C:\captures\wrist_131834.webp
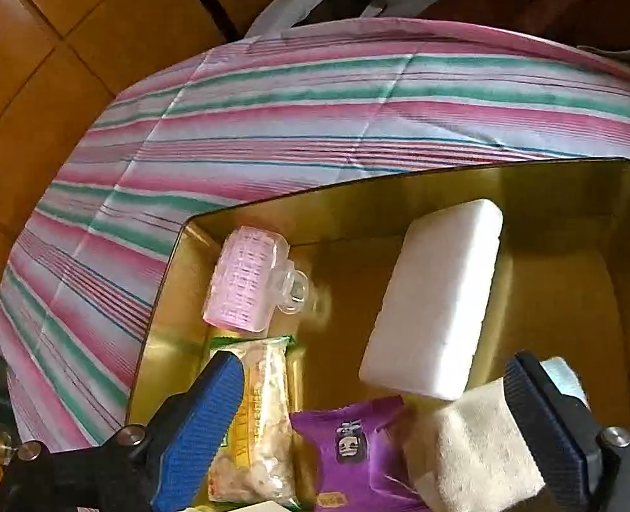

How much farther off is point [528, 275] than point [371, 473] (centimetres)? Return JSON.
{"answer_cm": 3.9}

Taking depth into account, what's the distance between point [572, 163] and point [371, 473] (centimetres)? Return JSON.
{"answer_cm": 16.8}

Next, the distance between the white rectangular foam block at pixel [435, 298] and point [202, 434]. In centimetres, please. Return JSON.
{"answer_cm": 11.5}

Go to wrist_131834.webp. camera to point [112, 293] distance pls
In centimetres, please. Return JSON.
{"answer_cm": 35.0}

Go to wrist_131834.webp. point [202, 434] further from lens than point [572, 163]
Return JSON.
{"answer": false}

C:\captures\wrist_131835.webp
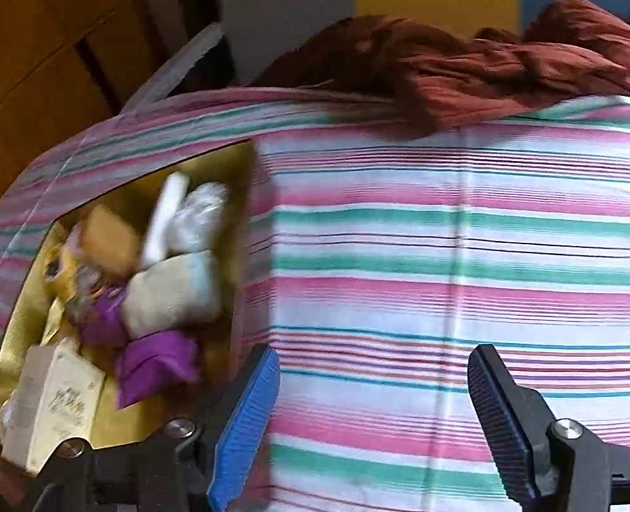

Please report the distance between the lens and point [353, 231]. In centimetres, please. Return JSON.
{"answer_cm": 29.0}

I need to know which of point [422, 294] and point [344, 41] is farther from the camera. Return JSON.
{"answer": "point [344, 41]"}

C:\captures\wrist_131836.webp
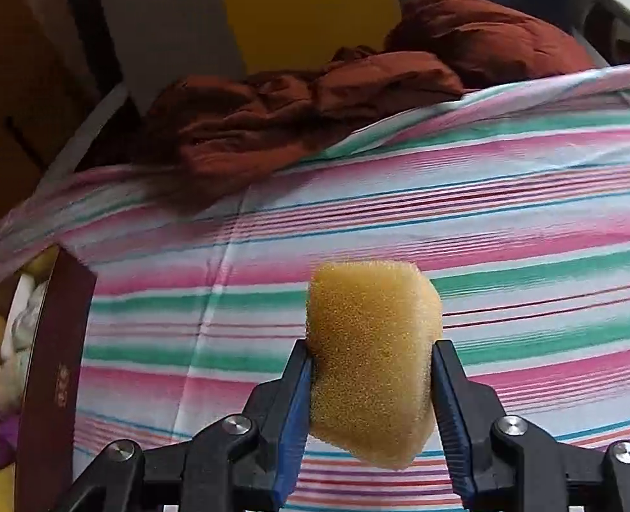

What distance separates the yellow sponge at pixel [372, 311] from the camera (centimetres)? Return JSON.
{"answer_cm": 10.0}

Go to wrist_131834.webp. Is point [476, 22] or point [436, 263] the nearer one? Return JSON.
{"answer": "point [436, 263]"}

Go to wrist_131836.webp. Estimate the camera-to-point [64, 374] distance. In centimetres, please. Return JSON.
{"answer_cm": 26.4}

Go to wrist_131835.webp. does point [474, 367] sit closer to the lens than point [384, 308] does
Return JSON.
{"answer": true}

